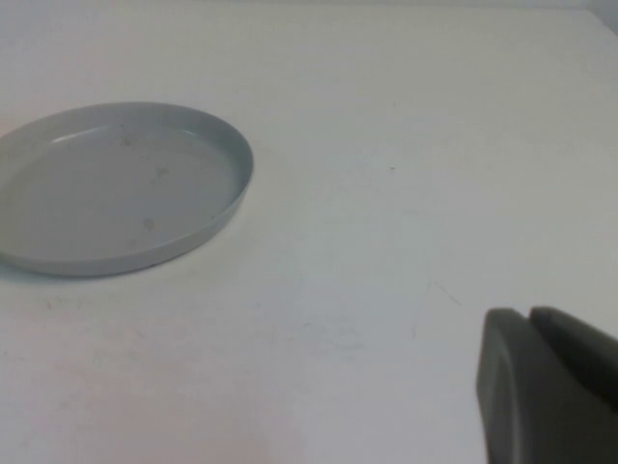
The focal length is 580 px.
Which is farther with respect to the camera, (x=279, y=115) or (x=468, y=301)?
(x=279, y=115)

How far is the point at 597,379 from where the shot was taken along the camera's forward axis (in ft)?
0.290

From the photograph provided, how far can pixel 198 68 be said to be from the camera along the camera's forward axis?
0.500 metres

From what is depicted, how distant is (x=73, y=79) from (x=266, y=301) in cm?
28.6

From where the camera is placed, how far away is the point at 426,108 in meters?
0.468

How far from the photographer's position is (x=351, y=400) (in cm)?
25.4

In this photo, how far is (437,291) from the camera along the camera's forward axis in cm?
30.9

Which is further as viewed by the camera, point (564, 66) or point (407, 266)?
point (564, 66)

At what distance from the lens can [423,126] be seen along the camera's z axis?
0.446m

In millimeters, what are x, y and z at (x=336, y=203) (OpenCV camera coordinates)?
(22, -22, 363)

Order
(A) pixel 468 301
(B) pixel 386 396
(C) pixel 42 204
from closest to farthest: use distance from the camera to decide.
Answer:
1. (B) pixel 386 396
2. (A) pixel 468 301
3. (C) pixel 42 204

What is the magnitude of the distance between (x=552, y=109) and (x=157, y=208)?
33.0cm

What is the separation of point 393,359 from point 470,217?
128 millimetres

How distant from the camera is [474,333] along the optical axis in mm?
288

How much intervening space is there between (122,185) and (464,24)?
0.430 meters

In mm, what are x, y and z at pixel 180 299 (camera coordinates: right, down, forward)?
(-61, 31, 294)

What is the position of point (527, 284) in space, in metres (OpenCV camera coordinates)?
(0.123, 0.025, 0.317)

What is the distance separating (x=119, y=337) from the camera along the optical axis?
274mm

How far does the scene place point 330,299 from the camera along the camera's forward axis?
11.81 inches

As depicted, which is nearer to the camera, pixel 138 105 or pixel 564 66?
pixel 138 105

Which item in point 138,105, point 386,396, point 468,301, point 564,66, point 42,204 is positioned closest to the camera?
point 386,396

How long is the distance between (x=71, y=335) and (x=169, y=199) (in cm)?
10.9

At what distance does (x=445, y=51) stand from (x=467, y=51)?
0.022 m
